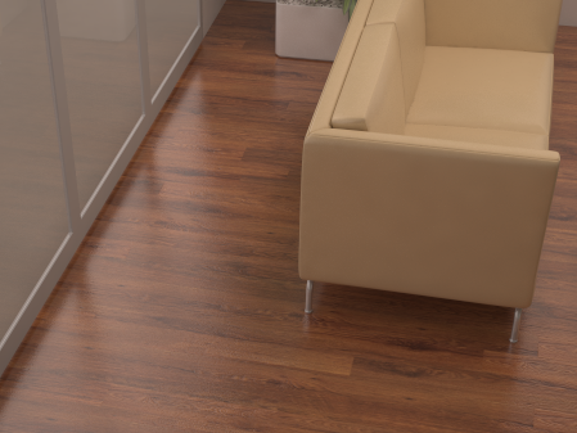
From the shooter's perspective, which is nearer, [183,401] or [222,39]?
[183,401]

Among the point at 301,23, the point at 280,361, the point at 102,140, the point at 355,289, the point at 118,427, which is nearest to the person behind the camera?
the point at 118,427

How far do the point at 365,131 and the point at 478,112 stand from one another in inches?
41.9

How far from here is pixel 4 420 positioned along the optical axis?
154 inches

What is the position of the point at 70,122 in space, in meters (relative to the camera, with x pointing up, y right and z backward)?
(0.38, -0.87, -4.52)

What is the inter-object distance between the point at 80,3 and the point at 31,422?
5.46 feet

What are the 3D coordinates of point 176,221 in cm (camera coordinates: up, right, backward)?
(-2, -49, -497)

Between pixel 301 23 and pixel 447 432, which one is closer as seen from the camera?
pixel 447 432

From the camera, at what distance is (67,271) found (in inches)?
183

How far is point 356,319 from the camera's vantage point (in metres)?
4.44

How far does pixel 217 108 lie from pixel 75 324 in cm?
180

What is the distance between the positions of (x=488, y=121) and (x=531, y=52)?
710mm

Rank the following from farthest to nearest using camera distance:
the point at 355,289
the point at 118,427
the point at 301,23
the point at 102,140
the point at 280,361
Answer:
the point at 301,23
the point at 102,140
the point at 355,289
the point at 280,361
the point at 118,427

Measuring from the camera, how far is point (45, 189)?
14.2 feet

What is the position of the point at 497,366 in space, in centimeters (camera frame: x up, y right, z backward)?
(-55, 77, -422)

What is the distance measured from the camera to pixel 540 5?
211 inches

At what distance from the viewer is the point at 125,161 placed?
5271mm

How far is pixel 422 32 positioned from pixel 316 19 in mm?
1095

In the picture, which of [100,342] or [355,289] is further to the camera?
[355,289]

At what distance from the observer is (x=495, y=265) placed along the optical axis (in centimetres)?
415

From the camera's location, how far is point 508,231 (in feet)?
13.3

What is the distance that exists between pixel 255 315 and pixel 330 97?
895mm

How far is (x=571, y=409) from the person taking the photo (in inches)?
159
